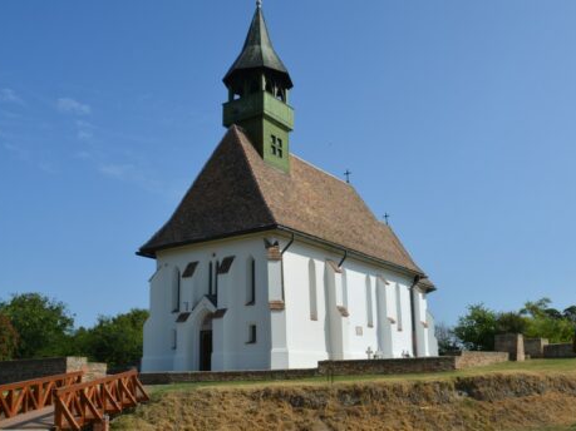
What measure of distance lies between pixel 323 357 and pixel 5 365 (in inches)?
502

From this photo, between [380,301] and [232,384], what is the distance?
52.2 ft

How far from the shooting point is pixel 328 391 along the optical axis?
64.2 feet

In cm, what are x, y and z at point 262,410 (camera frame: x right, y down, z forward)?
(-71, 554, 1924)

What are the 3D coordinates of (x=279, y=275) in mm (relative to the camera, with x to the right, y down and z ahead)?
(-362, 2484, 28203)

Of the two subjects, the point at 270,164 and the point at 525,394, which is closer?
the point at 525,394

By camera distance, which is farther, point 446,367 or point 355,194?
point 355,194

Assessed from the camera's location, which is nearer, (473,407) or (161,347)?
(473,407)

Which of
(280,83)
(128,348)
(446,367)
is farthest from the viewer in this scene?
(128,348)

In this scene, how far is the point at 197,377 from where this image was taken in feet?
77.4

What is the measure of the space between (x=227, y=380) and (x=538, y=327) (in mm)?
31394

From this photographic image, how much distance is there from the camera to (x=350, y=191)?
43.0 metres

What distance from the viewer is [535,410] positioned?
63.9 ft

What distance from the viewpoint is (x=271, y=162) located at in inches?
1325

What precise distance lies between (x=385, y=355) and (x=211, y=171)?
43.9 feet

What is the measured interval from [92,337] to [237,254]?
19.3 meters

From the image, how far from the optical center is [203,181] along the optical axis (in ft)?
108

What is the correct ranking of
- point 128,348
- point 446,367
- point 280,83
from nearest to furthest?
1. point 446,367
2. point 280,83
3. point 128,348

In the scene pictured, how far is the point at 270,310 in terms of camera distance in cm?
2755

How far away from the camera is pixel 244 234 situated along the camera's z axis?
28912mm

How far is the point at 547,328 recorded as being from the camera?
4884cm

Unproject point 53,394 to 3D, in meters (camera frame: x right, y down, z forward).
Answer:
(-6.11, 4.67, 17.99)

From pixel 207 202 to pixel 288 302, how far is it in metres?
6.45
